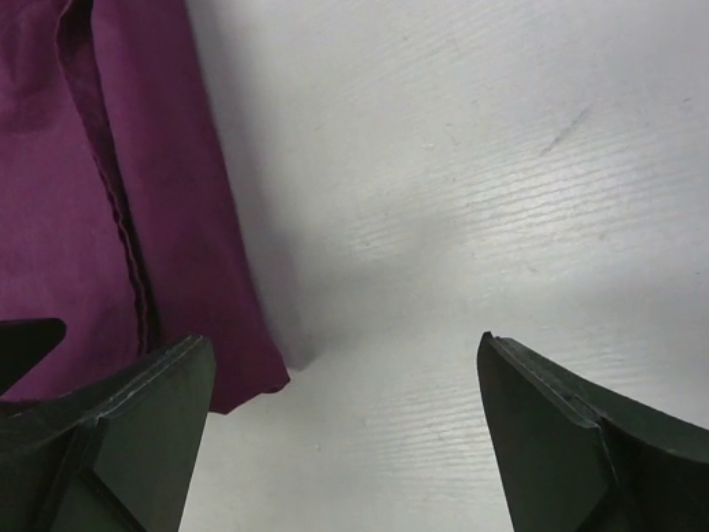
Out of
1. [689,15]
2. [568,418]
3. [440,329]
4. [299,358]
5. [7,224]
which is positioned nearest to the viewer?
[568,418]

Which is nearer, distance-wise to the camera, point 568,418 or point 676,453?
point 676,453

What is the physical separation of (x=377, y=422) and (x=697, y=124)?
20.6 centimetres

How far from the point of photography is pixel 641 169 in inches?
8.75

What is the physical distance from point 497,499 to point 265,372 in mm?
136

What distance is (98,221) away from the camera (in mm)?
366

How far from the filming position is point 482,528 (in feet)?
0.888

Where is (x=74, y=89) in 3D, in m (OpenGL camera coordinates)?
(-0.155, 0.097, -0.295)

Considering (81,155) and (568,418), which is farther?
(81,155)

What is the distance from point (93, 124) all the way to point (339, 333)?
0.177 meters

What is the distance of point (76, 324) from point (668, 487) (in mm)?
352

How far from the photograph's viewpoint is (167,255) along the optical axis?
10.88 inches

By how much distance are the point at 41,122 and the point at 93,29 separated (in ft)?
0.387

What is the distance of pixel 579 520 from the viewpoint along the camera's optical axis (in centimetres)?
8.6

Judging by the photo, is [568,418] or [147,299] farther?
[147,299]

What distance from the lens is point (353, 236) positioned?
0.971 ft

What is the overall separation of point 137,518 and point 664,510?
0.280 feet

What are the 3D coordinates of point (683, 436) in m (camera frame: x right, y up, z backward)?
(0.046, -0.024, -0.076)

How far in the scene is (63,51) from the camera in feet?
0.977

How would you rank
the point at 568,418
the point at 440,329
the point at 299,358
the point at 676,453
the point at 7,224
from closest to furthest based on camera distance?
the point at 676,453
the point at 568,418
the point at 440,329
the point at 299,358
the point at 7,224

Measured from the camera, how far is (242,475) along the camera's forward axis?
356 millimetres

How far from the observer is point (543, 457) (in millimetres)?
102

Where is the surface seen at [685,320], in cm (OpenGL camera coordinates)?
(13.3, -2.2, -21.8)
